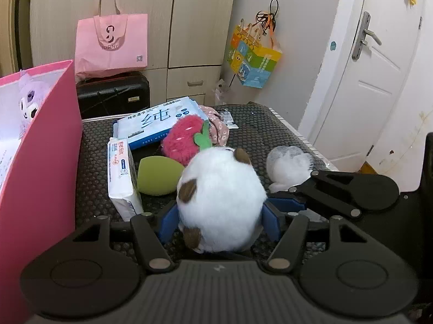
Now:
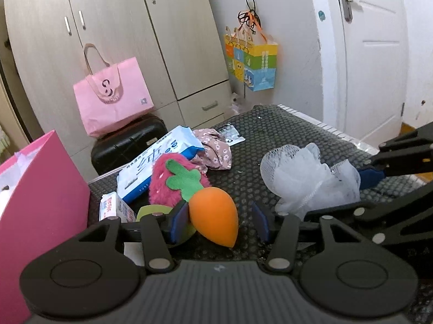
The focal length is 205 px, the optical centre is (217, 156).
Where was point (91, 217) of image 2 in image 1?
[82, 156]
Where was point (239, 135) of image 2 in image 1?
[233, 122]
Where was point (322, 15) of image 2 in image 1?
[334, 46]
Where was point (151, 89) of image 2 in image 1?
[149, 49]
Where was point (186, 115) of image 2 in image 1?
[171, 84]
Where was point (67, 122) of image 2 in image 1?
[58, 55]
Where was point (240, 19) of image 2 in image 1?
[258, 17]
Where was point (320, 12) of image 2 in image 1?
[333, 42]
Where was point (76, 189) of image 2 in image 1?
[75, 125]
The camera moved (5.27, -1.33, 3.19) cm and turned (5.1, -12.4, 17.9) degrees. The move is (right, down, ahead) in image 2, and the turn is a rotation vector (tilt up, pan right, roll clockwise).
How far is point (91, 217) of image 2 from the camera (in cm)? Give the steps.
Match in image 1: (82, 156)
Lens distortion: too large to triangulate
Estimated depth ≈ 22.4 cm
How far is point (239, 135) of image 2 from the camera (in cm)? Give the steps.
Match in image 1: (233, 122)
Lens distortion: small
With the camera's turn undone = (233, 122) rotated by (-5.1, 12.4, -17.9) degrees = (269, 129)
Parallax in x = 269 - 239 = 30 px
Pixels from centre = 269 - 217 = 52 px
Depth = (focal length · move right - pixels from centre · move ahead) / parallax = (205 · 5.27 - 52 · 3.19) / 30 = (1080.35 - 165.88) / 30 = 914.47 / 30 = 30.5 cm
